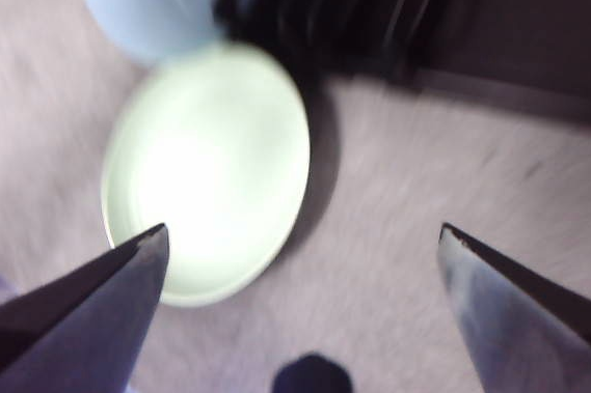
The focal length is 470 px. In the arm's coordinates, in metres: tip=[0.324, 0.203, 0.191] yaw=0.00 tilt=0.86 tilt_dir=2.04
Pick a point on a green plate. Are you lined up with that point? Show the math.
Green plate: at (209, 169)
Where the gripper would land, going straight down: (439, 286)
Offset right in the image ≈ -0.179 m
Offset up in the image ≈ 0.097 m
Image right, in the arm's axes = (cos(yaw), sin(yaw)) = (cos(0.00), sin(0.00)) = (1.000, 0.000)
Image up, in the arm's axes = (-sin(yaw), cos(yaw)) = (0.000, 1.000)
Move = offset right × image right + offset up × image up = -0.179 × (1.000, 0.000) + 0.097 × (0.000, 1.000) = (-0.179, 0.097) m
Goal = tip + move = (0.324, 0.203) + (-0.179, 0.097) = (0.145, 0.300) m
Distance to move = √((-0.179)² + 0.097²) = 0.204 m
Lined up (within 0.02 m)? 0.204 ≥ 0.02, so no
